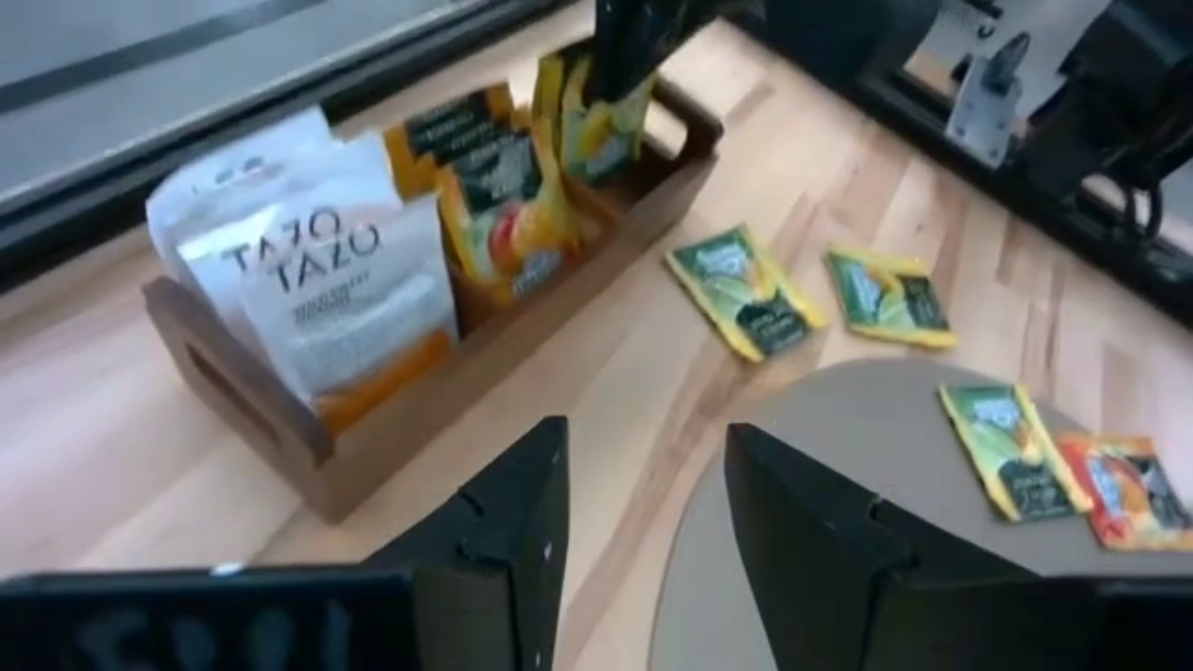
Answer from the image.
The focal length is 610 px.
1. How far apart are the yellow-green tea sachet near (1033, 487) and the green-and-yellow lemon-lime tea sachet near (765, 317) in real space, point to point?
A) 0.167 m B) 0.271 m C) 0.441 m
A)
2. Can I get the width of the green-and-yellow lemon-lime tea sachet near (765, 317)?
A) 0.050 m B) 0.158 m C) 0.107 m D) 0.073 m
D)
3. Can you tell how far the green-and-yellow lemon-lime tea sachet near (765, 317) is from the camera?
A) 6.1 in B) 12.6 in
B)
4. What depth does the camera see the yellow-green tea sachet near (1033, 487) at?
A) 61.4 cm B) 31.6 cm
B)
